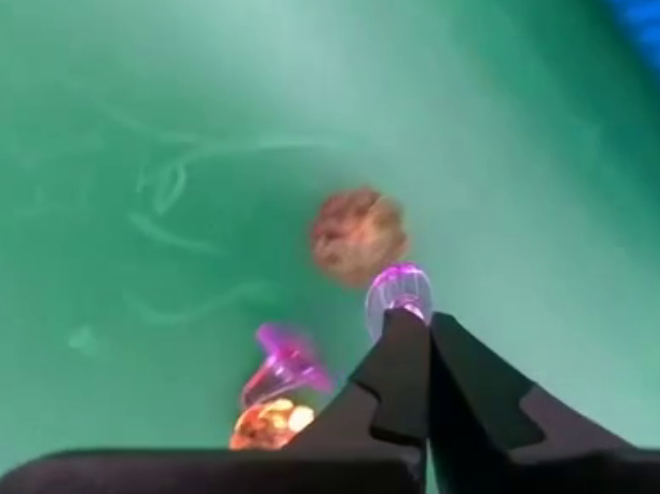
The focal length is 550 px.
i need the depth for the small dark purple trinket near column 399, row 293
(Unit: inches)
The camera is 5.6 inches from the small dark purple trinket near column 399, row 293.

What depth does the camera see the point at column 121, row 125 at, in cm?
Looks like 12.7 centimeters.

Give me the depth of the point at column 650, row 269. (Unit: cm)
Approximately 15.7 centimeters.

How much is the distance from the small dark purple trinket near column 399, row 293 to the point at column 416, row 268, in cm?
Around 0.8 centimeters, point to point.

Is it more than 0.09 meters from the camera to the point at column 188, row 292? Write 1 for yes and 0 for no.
1

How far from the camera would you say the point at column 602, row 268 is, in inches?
6.1 inches.

